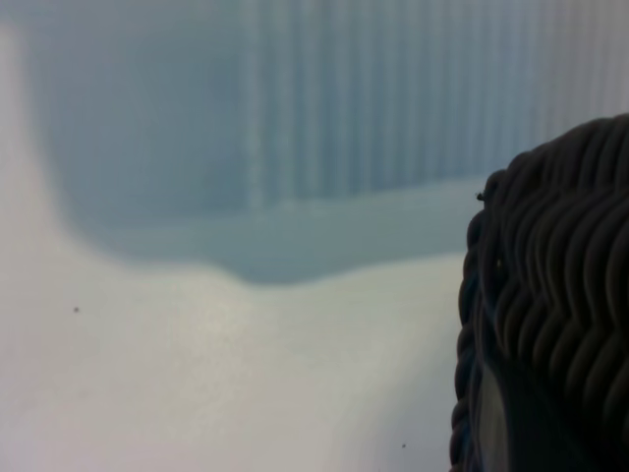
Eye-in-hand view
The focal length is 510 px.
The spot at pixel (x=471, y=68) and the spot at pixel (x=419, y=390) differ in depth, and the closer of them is the spot at pixel (x=471, y=68).
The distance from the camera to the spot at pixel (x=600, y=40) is 372mm.
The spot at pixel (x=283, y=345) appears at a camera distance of 348mm.
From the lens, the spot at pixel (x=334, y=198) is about 326mm away.
